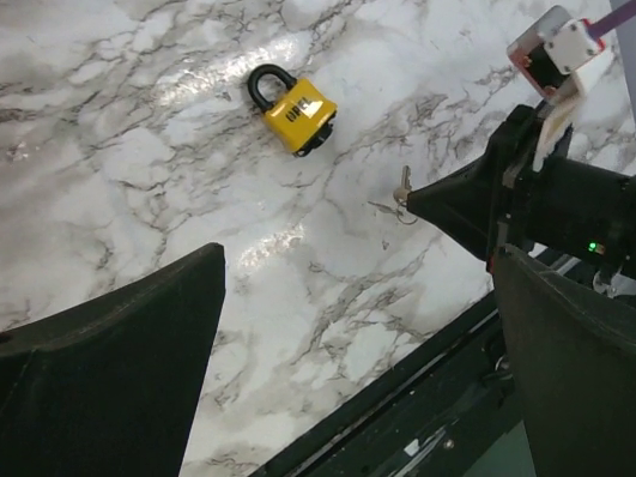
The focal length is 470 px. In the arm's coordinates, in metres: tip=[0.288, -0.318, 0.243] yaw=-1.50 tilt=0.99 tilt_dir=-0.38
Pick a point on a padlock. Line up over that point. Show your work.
Padlock: pixel (298, 113)
Where the gripper would land: (200, 216)
Gap right in the picture ≈ 0.064 m
Gap up in the picture ≈ 0.076 m
Picture right, in the arm's axes = (cos(yaw), sin(yaw)) = (cos(-1.50), sin(-1.50)) = (0.071, -0.997)
Picture up, in the arm's axes = (-sin(yaw), cos(yaw)) = (0.997, 0.071)
Move = gap right × picture right + gap up × picture up = 0.064 × (0.071, -0.997) + 0.076 × (0.997, 0.071) = (0.080, -0.058) m
New position = tip + move = (0.288, -0.318) + (0.080, -0.058) = (0.368, -0.376) m
Length of the move = √(0.080² + (-0.058)²) = 0.099 m
Already lined up (within 0.02 m)? 0.099 ≥ 0.02, so no
